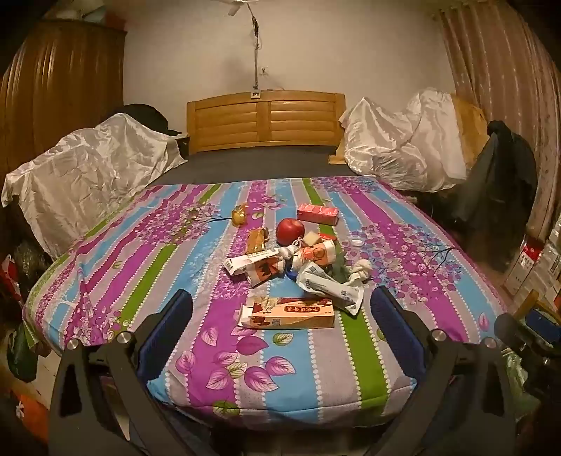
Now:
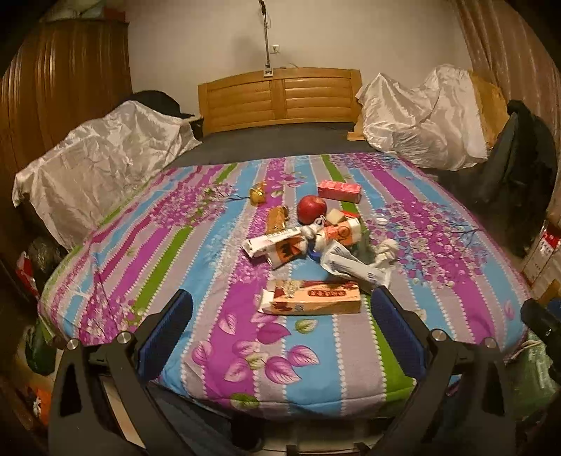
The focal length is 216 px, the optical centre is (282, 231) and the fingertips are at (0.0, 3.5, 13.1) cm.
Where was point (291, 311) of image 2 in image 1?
[268, 325]
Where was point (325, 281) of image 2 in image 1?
[300, 298]
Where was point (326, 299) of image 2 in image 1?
[302, 314]
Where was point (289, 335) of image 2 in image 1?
[267, 347]
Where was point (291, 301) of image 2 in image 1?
[269, 316]
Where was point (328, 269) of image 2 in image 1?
[303, 287]
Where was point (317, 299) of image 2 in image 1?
[293, 314]
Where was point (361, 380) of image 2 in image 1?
[336, 388]
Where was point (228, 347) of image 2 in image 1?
[210, 357]
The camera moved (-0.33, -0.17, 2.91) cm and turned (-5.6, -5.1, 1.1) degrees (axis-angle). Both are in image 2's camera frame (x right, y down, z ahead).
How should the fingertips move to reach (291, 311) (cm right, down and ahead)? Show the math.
Same point in image 1: (268, 325)
Lens distortion: too large to triangulate
Estimated depth: about 32.8 cm
Right of the camera: about 1.4 cm
Down from the camera: about 12.7 cm
From the fingertips = (right, down, depth) - fingertips = (1.4, 12.7, 32.8) - (0.0, 3.5, 13.1) = (1.4, 9.2, 19.7) cm
Would the fingertips close on that exact spot? no
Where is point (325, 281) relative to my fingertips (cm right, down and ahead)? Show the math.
Same point in image 1: (300, 298)
Lens distortion: small
Corrected for the turn = (300, 298) rotated by (5.6, 5.1, -1.1) degrees = (320, 276)
Parallax in x = 320 - 325 = -5 px, too small to triangulate
Estimated depth: about 36.0 cm
Right of the camera: about 7.3 cm
Down from the camera: about 8.6 cm
From the fingertips = (right, down, depth) - fingertips = (7.3, 8.6, 36.0) - (0.0, 3.5, 13.1) = (7.3, 5.1, 22.9) cm
Would the fingertips close on that exact spot? no
